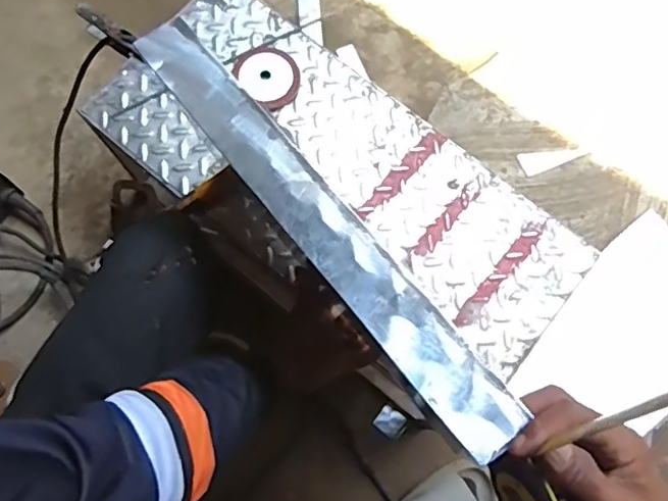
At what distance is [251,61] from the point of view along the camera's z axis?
0.822 metres

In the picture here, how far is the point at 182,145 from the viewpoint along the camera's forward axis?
31.34 inches

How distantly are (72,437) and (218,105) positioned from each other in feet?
0.908

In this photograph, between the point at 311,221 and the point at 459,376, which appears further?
the point at 311,221

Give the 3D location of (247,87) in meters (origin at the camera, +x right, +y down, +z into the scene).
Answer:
(-0.119, -0.225, 0.806)

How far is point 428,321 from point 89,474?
0.782 ft

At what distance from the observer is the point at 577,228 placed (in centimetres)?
108.9

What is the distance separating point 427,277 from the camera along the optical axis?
75.6 centimetres

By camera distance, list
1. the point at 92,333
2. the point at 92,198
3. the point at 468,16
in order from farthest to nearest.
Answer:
the point at 468,16 → the point at 92,198 → the point at 92,333

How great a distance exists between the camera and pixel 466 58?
118.9 cm

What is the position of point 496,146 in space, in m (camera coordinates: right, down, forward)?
(0.315, -0.202, 1.135)

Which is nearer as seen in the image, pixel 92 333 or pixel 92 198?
pixel 92 333

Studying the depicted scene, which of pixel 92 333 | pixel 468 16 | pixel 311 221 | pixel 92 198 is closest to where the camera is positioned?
pixel 311 221

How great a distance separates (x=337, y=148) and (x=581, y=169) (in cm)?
57.1

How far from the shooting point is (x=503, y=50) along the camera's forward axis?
1.174 metres

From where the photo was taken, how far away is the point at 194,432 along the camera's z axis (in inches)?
18.62

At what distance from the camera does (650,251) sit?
1.037 m

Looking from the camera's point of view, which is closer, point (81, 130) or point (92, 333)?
point (92, 333)

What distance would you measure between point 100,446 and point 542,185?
944mm

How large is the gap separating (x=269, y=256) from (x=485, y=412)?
0.420m

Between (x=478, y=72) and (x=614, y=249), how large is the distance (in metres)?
0.437

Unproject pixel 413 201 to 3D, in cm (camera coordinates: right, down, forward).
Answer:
(10.6, -6.5, 78.2)

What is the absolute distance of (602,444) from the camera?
0.378m
